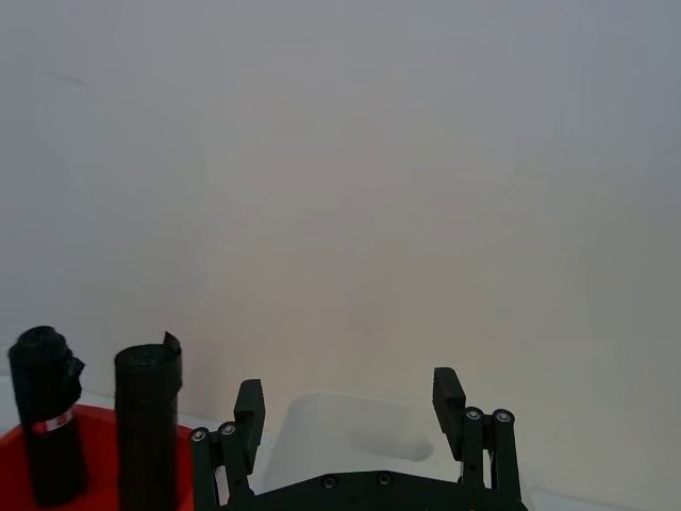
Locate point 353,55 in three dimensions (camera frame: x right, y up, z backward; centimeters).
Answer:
(1.3, 16.8, -35.1)

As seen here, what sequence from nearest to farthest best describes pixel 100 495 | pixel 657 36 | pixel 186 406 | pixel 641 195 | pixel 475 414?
pixel 475 414, pixel 657 36, pixel 641 195, pixel 100 495, pixel 186 406

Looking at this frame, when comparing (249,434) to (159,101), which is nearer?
(249,434)

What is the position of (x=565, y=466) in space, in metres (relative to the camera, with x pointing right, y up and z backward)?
(0.247, -0.228, -0.450)

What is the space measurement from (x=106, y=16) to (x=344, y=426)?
42.8 cm

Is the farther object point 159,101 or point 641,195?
point 159,101

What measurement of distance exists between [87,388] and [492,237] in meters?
0.49

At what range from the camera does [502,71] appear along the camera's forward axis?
33.8cm

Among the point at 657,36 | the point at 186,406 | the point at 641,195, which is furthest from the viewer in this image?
the point at 186,406

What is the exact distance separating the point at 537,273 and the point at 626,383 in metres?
0.15

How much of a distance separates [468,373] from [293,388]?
0.19 m

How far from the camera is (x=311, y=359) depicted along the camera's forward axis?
448 millimetres

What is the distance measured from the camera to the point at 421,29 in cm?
33.7

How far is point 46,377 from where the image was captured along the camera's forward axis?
323 mm

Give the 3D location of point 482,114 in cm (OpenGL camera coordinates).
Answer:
(12.2, 11.9, -35.1)

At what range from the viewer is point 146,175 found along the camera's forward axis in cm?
40.9

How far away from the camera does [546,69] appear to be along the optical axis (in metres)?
0.33

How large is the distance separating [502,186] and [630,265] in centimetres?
13.6

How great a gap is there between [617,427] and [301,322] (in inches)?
13.46

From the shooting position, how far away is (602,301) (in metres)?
0.39

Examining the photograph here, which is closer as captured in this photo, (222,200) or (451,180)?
(451,180)

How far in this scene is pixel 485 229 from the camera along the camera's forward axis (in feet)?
1.25

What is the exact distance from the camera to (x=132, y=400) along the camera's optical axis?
311mm
